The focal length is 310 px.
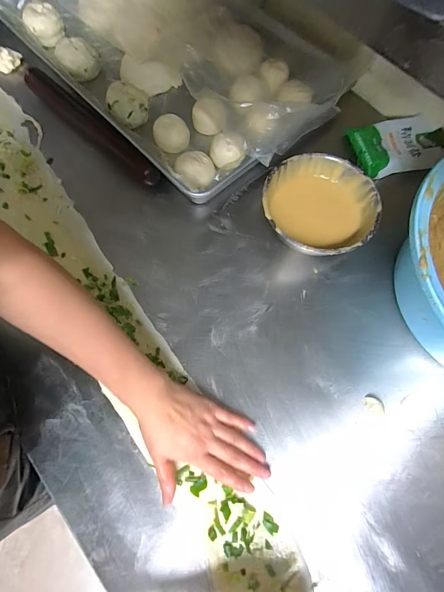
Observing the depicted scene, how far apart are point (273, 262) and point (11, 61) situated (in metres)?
0.67

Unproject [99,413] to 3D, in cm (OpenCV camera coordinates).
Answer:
(-16.1, 15.4, 40.2)

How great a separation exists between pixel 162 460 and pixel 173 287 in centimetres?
23.0

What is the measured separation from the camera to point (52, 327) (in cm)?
28.7

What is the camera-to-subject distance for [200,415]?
373 millimetres

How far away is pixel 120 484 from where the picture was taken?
14.81 inches

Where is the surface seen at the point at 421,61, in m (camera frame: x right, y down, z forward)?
(0.160, -0.188, 0.246)

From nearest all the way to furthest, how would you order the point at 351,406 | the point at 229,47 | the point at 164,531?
the point at 164,531 → the point at 351,406 → the point at 229,47

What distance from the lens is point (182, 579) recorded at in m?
0.35

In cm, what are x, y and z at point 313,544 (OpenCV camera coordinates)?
(10.9, 29.3, 36.2)

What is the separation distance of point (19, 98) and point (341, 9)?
0.61m

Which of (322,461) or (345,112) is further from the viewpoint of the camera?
(345,112)

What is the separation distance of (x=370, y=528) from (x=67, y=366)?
437mm

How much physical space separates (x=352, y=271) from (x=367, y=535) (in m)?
0.35

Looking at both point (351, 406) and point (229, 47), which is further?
point (229, 47)

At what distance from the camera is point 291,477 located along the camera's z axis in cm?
38.6

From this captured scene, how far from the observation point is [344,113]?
59.4 centimetres

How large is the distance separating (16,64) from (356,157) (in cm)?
69.6

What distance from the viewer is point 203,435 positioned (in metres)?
0.36

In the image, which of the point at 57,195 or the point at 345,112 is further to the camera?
the point at 345,112

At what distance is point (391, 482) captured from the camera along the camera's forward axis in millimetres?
388

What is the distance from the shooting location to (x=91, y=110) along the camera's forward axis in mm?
532

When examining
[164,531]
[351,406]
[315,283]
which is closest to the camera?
[164,531]
